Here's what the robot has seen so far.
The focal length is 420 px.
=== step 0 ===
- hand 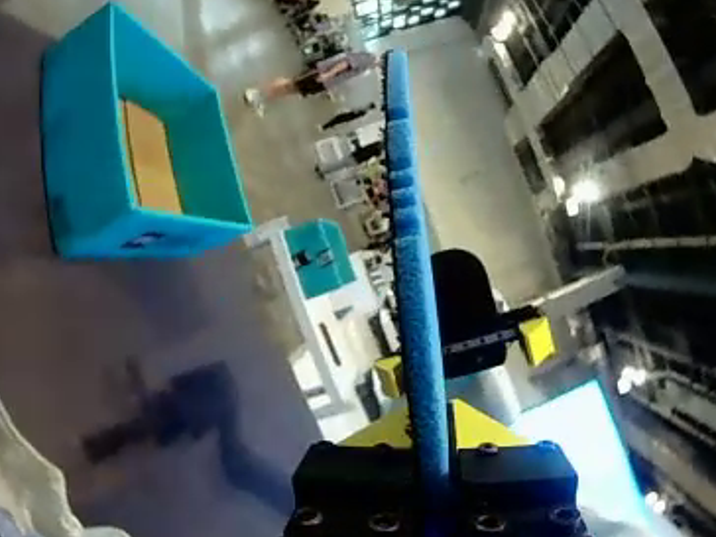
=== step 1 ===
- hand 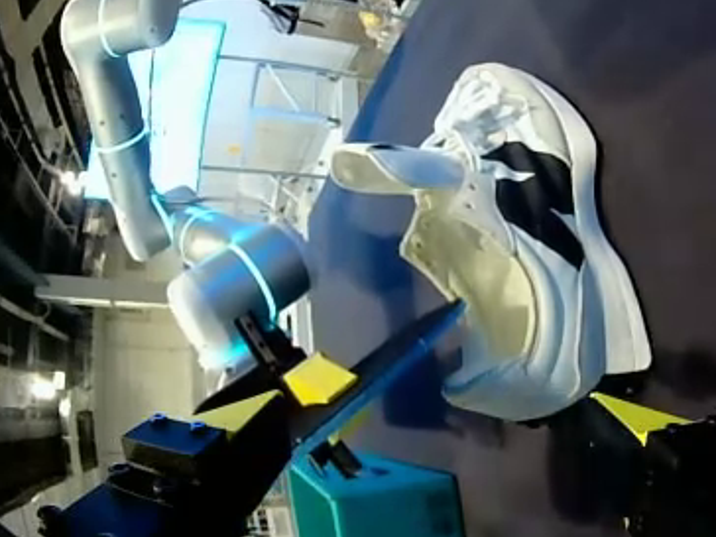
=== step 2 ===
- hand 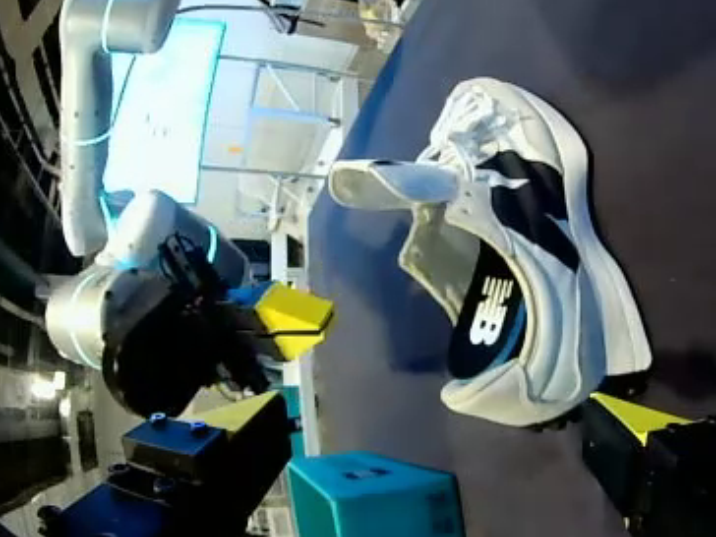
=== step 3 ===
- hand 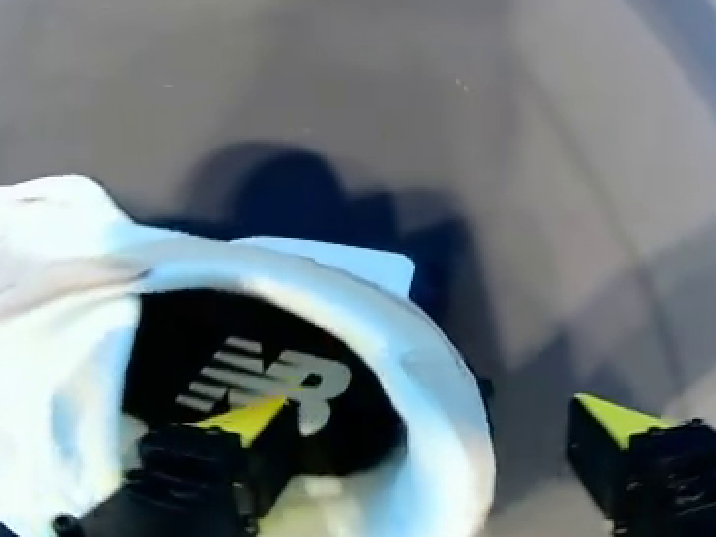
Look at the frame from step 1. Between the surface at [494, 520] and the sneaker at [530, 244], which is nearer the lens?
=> The sneaker at [530, 244]
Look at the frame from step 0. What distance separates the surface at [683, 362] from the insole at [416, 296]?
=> 7.20 m
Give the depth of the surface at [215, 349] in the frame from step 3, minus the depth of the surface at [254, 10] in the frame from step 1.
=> -2.71 m
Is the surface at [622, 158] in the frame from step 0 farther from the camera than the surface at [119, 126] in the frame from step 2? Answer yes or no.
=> Yes
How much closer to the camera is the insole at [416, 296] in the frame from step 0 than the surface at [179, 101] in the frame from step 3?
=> 0.08 m
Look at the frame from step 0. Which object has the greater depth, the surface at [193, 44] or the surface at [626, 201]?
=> The surface at [626, 201]
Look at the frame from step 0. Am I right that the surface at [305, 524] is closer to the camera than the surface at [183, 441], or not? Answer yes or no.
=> Yes
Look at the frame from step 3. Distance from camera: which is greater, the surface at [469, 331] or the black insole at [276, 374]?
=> The surface at [469, 331]
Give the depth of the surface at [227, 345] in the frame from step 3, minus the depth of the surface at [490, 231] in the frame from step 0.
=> -7.31 m
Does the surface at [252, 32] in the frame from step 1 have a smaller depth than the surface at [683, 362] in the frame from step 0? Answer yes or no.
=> Yes
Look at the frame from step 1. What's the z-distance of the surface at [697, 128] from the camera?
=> 0.17 m
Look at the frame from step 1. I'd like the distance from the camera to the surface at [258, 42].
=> 3.16 m
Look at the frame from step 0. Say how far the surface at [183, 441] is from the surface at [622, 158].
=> 6.85 m
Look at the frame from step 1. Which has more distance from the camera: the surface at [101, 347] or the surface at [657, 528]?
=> The surface at [101, 347]
